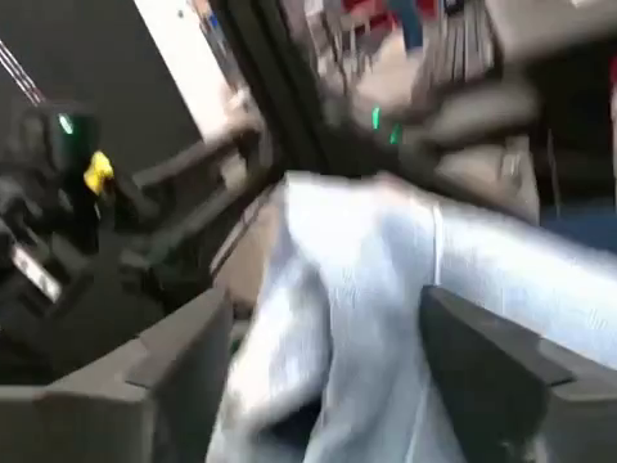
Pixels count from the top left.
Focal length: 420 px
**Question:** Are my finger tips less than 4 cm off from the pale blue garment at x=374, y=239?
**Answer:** Yes

